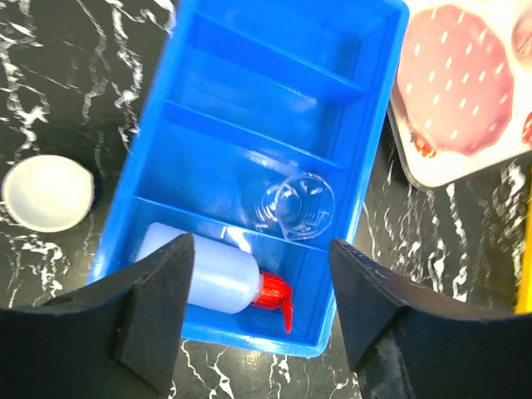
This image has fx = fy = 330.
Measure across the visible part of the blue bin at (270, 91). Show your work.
Actual size ≈ 19.4 cm
Edge pixels: (142, 131), (366, 188)
Apparent size = √((366 - 142)² + (188 - 131)²) = 231 px
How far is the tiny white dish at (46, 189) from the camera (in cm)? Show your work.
Actual size ≈ 6.5 cm
Edge pixels: (47, 155), (47, 232)
Apparent size = 232 - 155 = 77 px
Depth = focal length · actual size / apparent size = 330 · 6.5 / 77 = 27.9 cm
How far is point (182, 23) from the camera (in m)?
0.25
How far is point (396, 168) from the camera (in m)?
0.41
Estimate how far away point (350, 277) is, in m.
0.12
